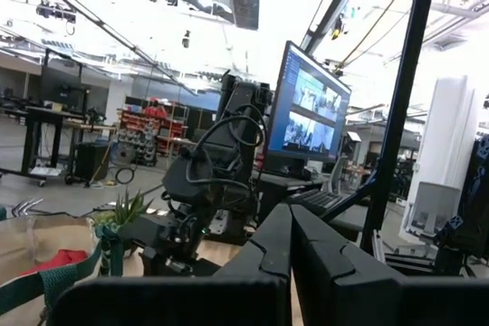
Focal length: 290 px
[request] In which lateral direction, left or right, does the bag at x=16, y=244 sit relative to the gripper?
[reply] left
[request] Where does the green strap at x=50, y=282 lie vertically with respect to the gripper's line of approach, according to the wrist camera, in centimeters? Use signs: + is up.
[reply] -9.8
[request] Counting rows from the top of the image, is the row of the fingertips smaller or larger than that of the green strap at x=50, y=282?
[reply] Smaller
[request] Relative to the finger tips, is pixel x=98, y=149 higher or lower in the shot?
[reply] Higher
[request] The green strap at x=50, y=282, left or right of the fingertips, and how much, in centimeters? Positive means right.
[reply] -16.7
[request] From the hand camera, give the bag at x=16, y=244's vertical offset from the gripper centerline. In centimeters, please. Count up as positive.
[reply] -12.7
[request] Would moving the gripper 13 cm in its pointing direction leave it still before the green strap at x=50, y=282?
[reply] No
